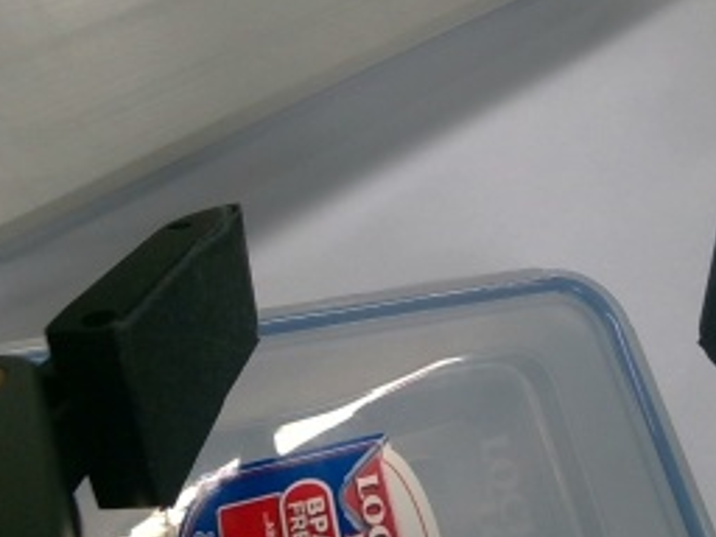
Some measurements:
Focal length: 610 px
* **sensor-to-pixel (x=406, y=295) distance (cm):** 23.2
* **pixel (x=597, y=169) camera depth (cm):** 26.7
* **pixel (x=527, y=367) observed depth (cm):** 22.3
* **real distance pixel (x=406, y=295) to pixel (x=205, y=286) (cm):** 14.5
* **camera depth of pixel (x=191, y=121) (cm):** 24.0
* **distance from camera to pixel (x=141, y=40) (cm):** 25.3
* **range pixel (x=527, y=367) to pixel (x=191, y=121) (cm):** 15.8
